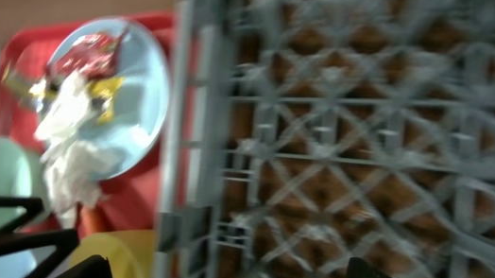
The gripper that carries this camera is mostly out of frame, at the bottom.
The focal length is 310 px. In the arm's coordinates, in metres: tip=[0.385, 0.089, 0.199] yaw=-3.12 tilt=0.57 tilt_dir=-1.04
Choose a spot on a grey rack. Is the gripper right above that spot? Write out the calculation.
Grey rack: at (468, 116)
Spot straight below the gripper: (290, 210)
Error right in the picture ≈ 0.138 m
Error up in the picture ≈ 0.078 m
Picture right, in the arm's axes = (cos(yaw), sin(yaw)) = (cos(-3.12), sin(-3.12)) = (-1.000, -0.022)
Picture up, in the arm's axes = (-sin(yaw), cos(yaw)) = (0.022, -1.000)
Move = error right * picture right + error up * picture up = 0.138 * (-1.000, -0.022) + 0.078 * (0.022, -1.000) = (-0.136, -0.081) m
Target = tip + move = (0.385, 0.089) + (-0.136, -0.081) = (0.249, 0.008) m
Length of the move = sqrt((-0.136)^2 + (-0.081)^2) = 0.158 m
Lined up (within 0.02 m)? 0.158 >= 0.02, so no
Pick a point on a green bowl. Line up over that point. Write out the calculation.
Green bowl: at (6, 172)
Spot straight below the gripper: (290, 210)
Error right in the picture ≈ -0.366 m
Error up in the picture ≈ 0.035 m
Picture right, in the arm's axes = (cos(yaw), sin(yaw)) = (cos(-3.12), sin(-3.12)) = (-1.000, -0.022)
Picture up, in the arm's axes = (-sin(yaw), cos(yaw)) = (0.022, -1.000)
Move = error right * picture right + error up * picture up = -0.366 * (-1.000, -0.022) + 0.035 * (0.022, -1.000) = (0.367, -0.027) m
Target = tip + move = (0.385, 0.089) + (0.367, -0.027) = (0.752, 0.062) m
Length of the move = sqrt(0.367^2 + (-0.027)^2) = 0.368 m
Already lined up (within 0.02 m)? 0.368 >= 0.02, so no
